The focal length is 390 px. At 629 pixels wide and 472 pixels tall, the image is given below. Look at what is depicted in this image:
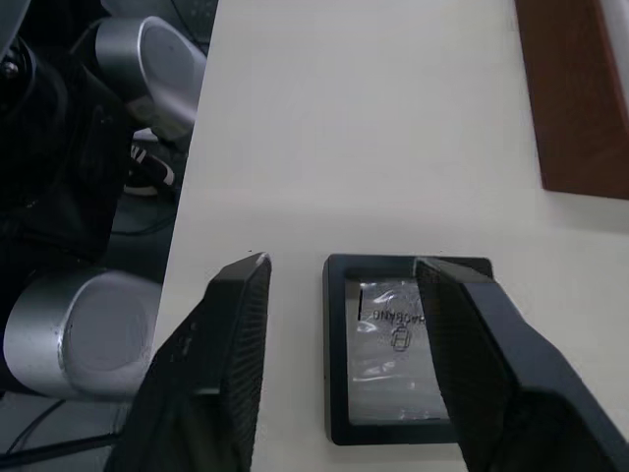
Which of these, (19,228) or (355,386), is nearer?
(355,386)

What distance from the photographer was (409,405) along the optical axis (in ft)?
0.47

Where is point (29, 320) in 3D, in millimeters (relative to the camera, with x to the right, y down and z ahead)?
(-175, 52, 236)

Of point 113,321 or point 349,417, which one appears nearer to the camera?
point 349,417

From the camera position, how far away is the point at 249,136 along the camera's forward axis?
18.2 cm

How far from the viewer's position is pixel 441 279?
0.273 feet

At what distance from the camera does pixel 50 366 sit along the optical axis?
0.771 ft

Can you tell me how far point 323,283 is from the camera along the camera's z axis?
15.9cm

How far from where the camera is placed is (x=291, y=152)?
0.594 ft

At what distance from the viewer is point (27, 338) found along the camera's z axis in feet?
0.77

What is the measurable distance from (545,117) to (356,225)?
0.390 feet

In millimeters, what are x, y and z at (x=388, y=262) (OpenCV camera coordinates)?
(30, 10, 153)

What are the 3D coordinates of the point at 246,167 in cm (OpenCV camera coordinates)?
(-3.1, -3.1, 17.6)

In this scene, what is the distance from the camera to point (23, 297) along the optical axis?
240mm

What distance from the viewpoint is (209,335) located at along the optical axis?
0.06 metres

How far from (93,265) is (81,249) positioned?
0.067ft

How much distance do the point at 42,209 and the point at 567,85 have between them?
0.30 m

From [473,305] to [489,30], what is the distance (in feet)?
0.72

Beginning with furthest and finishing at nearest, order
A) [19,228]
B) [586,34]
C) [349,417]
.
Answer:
[19,228] → [586,34] → [349,417]

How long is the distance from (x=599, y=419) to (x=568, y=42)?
0.657ft

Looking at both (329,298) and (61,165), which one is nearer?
(329,298)

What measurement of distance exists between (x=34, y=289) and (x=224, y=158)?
16.7 cm

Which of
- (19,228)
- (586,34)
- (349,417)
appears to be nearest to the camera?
(349,417)
